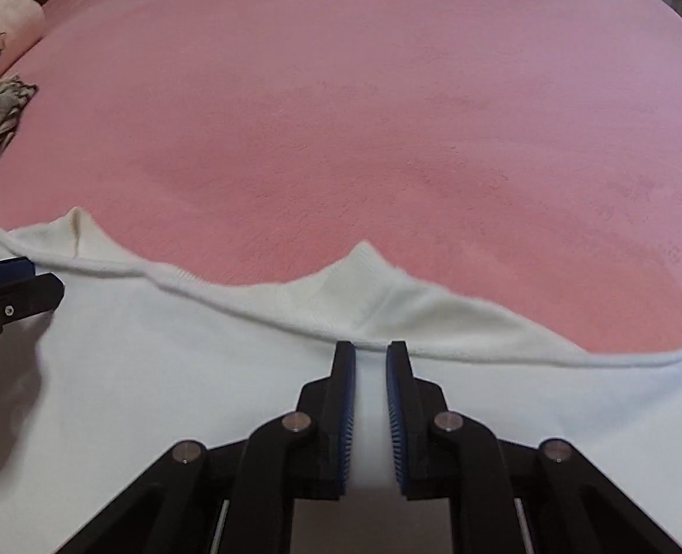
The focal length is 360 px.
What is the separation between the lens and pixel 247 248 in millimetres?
152

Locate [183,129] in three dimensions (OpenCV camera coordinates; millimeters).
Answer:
(-102, -92, 199)

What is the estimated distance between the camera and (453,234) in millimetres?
144

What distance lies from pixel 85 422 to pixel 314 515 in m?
0.10

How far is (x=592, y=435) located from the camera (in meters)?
0.09

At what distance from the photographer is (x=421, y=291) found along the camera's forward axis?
0.407 feet

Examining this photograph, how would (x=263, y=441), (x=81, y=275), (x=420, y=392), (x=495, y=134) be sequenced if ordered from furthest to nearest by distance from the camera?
(x=495, y=134), (x=81, y=275), (x=420, y=392), (x=263, y=441)

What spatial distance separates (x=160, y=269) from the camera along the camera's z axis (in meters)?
0.14

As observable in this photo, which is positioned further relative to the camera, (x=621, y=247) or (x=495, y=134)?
(x=495, y=134)

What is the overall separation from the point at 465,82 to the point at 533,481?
0.21 m

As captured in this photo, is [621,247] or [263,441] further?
[621,247]

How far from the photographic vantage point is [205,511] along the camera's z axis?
2.28 inches

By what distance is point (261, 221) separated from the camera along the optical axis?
0.16m

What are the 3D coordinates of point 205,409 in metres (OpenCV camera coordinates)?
(-0.048, 0.046, 0.114)

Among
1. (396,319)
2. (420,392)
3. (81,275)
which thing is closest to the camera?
(420,392)

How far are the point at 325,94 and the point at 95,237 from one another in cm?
15.5

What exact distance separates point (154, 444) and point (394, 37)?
0.29 meters

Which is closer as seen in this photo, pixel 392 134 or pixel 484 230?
pixel 484 230

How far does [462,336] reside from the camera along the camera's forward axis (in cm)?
11.9

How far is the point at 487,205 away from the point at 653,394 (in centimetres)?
11.1

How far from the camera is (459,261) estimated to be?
0.14 meters

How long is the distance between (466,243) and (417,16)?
9.20 inches

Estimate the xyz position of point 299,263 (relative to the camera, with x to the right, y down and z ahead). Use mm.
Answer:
(-17, -5, 146)
